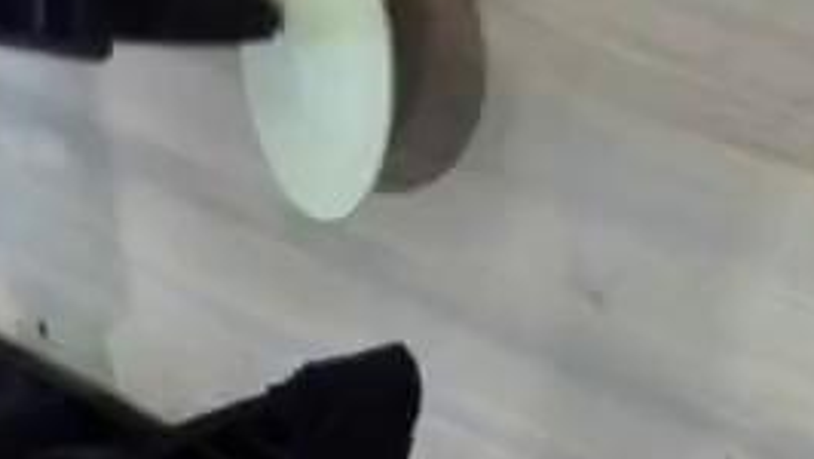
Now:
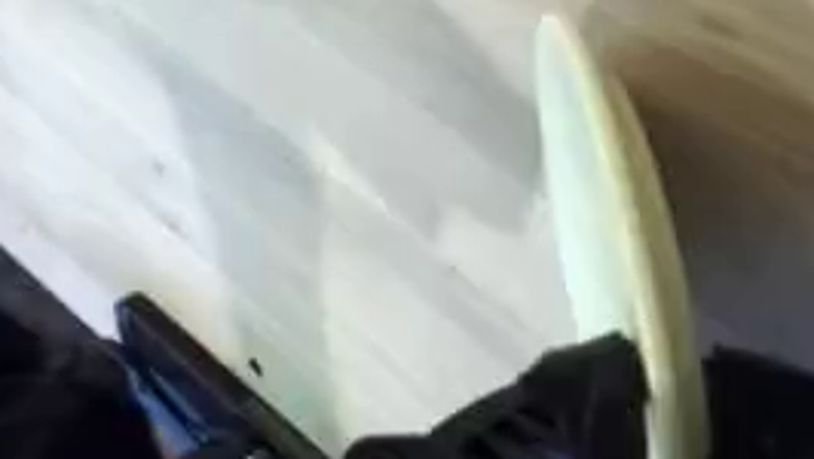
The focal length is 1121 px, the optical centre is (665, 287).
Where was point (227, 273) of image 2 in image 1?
[27, 249]
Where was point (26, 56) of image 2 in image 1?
out of view
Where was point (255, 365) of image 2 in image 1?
[42, 326]
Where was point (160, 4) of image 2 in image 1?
out of view
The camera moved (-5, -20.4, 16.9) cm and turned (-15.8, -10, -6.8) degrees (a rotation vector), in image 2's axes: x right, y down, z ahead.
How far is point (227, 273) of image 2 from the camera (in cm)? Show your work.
Same point in image 1: (27, 249)
Lens distortion: small
Without the rotation = (27, 249) rotated by (15.8, 10, 6.8) degrees = (265, -120)
Parallax in y = -120 - 273 = -393 px
Pixels from centre = -120 - 287 = -407 px
Depth = (focal length · move down - pixels from centre · move ahead) / parallax = (1121 · (-20.4) - (-407) · 16.9) / (-393) = (-22868.4 - (-6878.3)) / (-393) = -15990.1 / (-393) = 40.7 cm
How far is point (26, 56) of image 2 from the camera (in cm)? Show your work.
Same point in image 1: out of view, so can't triangulate
Depth by eye ≈ 41.9 cm
